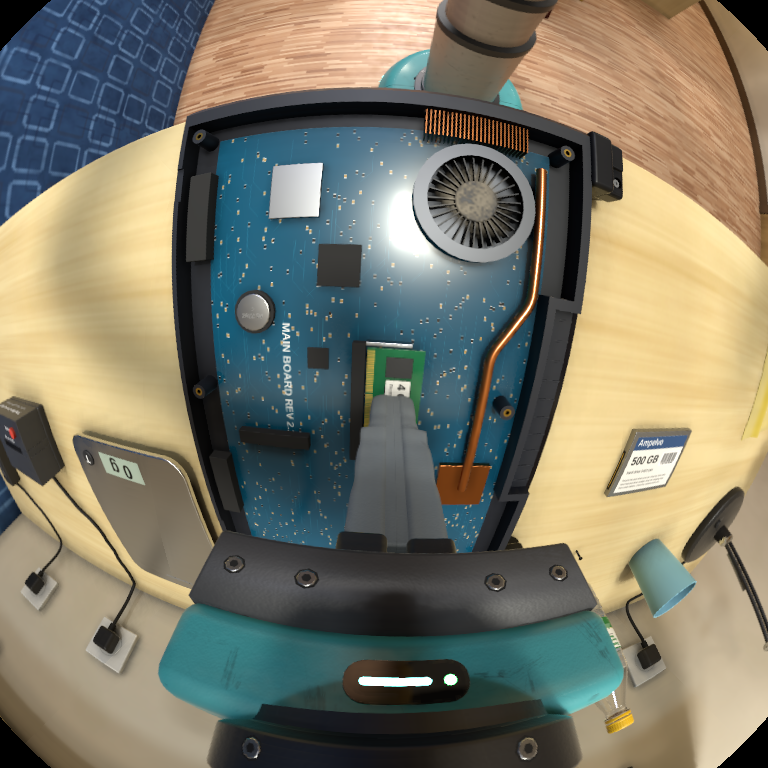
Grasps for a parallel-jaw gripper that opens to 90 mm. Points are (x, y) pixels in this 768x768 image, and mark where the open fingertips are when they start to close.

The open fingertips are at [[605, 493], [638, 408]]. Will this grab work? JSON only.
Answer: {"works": false, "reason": "off_balance"}

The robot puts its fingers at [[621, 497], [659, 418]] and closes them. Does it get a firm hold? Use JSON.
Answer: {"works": true}

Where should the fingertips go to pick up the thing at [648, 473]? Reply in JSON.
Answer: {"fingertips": [[632, 496], [668, 418]]}

